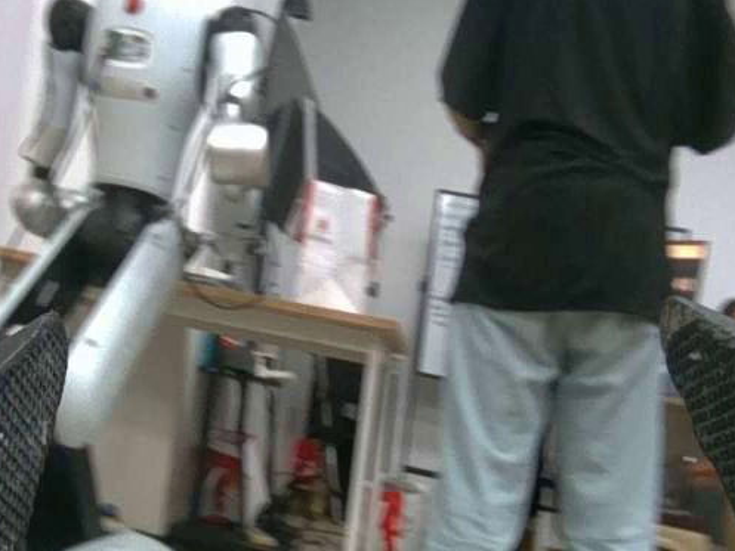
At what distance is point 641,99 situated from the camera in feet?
4.100

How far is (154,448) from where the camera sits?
91.89 inches

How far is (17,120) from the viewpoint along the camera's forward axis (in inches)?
99.13

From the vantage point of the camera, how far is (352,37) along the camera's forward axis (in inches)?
169.65

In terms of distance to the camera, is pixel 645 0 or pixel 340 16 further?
pixel 340 16

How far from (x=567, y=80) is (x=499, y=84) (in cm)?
14.4

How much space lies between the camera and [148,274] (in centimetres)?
129.9

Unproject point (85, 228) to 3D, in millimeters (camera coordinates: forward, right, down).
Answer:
(1372, -557, -70)

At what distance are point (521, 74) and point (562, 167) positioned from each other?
6.24 inches

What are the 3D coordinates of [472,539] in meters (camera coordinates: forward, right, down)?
(1.185, 0.170, 0.327)

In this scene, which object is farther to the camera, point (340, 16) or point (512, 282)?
point (340, 16)

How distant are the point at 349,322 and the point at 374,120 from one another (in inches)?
99.36

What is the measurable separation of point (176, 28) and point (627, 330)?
932mm

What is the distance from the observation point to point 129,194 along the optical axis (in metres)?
1.412

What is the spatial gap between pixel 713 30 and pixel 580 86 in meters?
0.282

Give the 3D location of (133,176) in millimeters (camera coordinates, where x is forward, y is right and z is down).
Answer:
(1401, -467, -148)

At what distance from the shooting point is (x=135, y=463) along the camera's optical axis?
2329 millimetres

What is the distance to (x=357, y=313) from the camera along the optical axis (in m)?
1.847

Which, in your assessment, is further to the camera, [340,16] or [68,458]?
[340,16]

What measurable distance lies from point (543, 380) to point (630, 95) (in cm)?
38.6

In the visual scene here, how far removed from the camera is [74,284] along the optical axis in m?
1.348
